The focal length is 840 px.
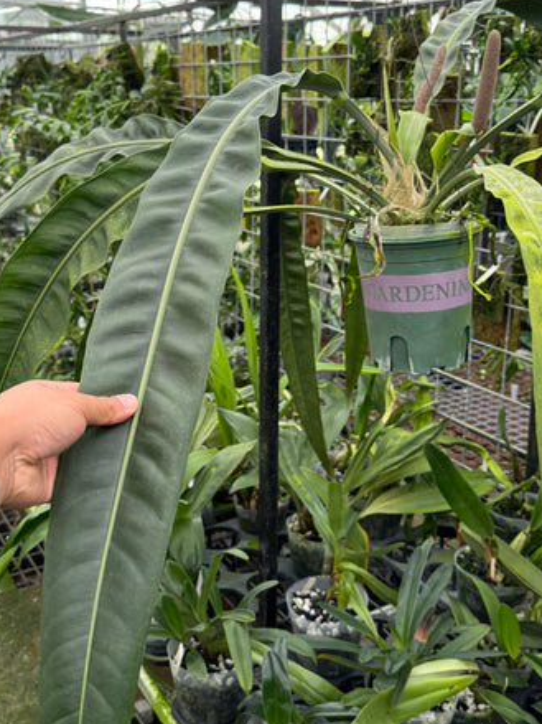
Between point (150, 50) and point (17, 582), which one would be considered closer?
point (17, 582)

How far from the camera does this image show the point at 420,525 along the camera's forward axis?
155 cm

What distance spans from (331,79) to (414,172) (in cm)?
17

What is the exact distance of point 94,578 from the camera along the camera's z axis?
448mm

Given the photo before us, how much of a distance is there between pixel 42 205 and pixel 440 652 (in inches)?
105

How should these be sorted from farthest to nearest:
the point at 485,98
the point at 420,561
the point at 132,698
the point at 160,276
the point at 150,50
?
1. the point at 150,50
2. the point at 420,561
3. the point at 485,98
4. the point at 160,276
5. the point at 132,698

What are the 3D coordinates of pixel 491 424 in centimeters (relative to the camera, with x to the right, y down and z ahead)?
(57, 16, 215)

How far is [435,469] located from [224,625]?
0.35 m

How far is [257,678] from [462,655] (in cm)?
29

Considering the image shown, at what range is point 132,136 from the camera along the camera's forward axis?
1.02 meters

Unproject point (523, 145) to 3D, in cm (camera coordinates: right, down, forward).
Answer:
(49, -42, 162)

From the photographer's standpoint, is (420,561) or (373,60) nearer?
(420,561)

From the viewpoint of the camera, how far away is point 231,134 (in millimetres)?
620

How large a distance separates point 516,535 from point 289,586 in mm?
388

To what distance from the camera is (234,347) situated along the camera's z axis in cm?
217

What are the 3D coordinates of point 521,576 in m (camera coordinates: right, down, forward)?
(0.32, 0.28, 1.08)

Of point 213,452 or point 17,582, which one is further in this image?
point 17,582

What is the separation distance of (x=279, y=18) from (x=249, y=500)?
98cm

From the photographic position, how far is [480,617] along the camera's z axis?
1299 millimetres

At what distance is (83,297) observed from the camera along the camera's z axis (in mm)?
2407

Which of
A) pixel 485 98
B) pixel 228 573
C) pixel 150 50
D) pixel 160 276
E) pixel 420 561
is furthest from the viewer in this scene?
pixel 150 50

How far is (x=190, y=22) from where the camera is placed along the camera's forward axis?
2.99 m

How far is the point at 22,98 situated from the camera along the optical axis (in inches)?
162
